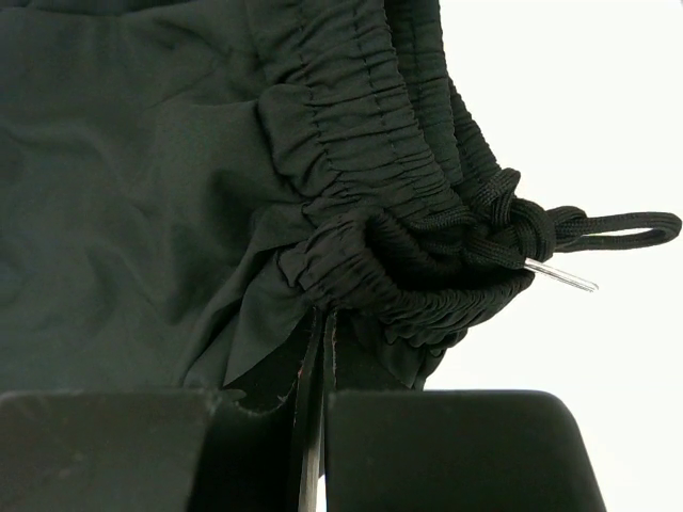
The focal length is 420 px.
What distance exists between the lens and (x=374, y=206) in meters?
0.145

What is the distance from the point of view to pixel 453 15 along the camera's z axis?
147 mm

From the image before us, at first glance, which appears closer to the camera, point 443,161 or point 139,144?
point 443,161

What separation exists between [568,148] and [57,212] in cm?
24.1

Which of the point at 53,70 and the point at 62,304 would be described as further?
the point at 62,304

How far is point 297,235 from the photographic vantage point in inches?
6.20

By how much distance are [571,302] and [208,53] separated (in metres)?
0.175

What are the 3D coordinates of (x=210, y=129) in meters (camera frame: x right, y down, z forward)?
(-0.051, -0.050, 0.163)

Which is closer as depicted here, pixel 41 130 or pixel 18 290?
pixel 41 130

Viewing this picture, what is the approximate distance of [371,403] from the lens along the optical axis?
33mm

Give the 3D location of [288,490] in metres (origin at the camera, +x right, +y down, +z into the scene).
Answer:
(-0.008, 0.035, 0.063)

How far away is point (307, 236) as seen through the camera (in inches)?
6.13

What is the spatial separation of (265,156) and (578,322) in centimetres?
13.9

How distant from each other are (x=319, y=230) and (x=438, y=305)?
0.155 feet

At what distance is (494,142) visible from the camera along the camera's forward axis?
6.14 inches

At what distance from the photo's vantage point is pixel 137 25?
0.174m

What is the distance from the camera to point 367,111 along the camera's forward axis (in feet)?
0.464
